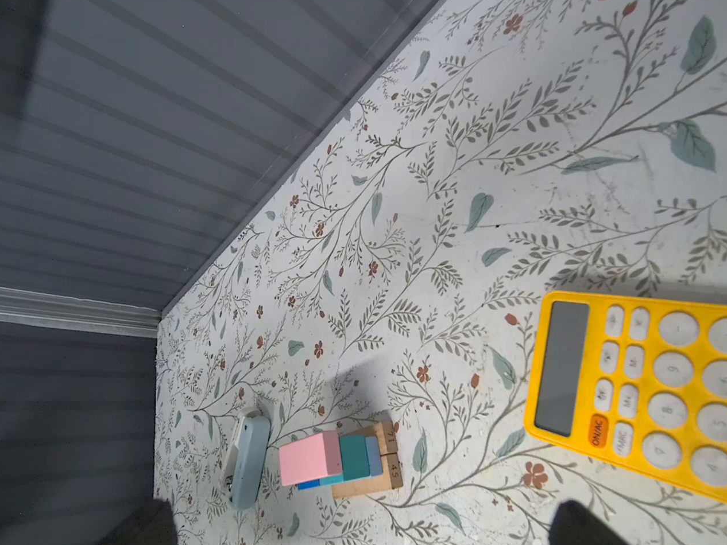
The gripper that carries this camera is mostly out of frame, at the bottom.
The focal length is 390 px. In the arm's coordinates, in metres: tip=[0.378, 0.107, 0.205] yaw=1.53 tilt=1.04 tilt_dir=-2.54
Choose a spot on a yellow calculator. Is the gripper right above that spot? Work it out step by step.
Yellow calculator: at (714, 418)
Where the gripper would land: (596, 465)
Error right in the image ≈ 0.058 m
Error up in the image ≈ 0.024 m
Image right, in the arm's axes = (cos(yaw), sin(yaw)) = (cos(1.53), sin(1.53)) = (0.041, 0.999)
Image up, in the arm's axes = (-sin(yaw), cos(yaw)) = (-0.999, 0.041)
Move = error right × image right + error up × image up = 0.058 × (0.041, 0.999) + 0.024 × (-0.999, 0.041) = (-0.022, 0.059) m
Target = tip + move = (0.378, 0.107) + (-0.022, 0.059) = (0.356, 0.166) m
Distance to move = √((-0.022)² + 0.059²) = 0.063 m
Lined up (within 0.02 m)? 0.063 ≥ 0.02, so no
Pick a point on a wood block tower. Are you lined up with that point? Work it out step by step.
Wood block tower: at (339, 460)
Where the gripper would land: (596, 465)
Error right in the image ≈ -0.156 m
Error up in the image ≈ -0.001 m
Image right, in the arm's axes = (cos(yaw), sin(yaw)) = (cos(1.53), sin(1.53)) = (0.041, 0.999)
Image up, in the arm's axes = (-sin(yaw), cos(yaw)) = (-0.999, 0.041)
Move = error right × image right + error up × image up = -0.156 × (0.041, 0.999) + (-0.001) × (-0.999, 0.041) = (-0.005, -0.156) m
Target = tip + move = (0.378, 0.107) + (-0.005, -0.156) = (0.373, -0.049) m
Distance to move = √((-0.005)² + (-0.156)²) = 0.156 m
Lined up (within 0.02 m)? 0.156 ≥ 0.02, so no
